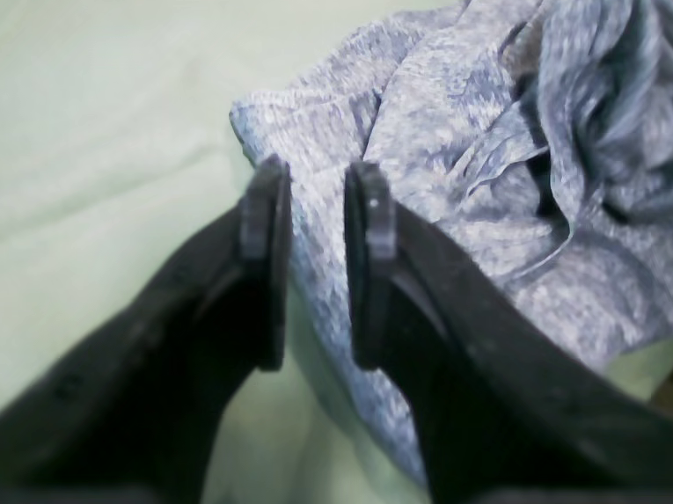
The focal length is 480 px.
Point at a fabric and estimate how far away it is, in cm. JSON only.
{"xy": [608, 106], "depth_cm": 21.1}
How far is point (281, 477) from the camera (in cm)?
17.7
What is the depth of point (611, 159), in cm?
21.4
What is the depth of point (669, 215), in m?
0.228
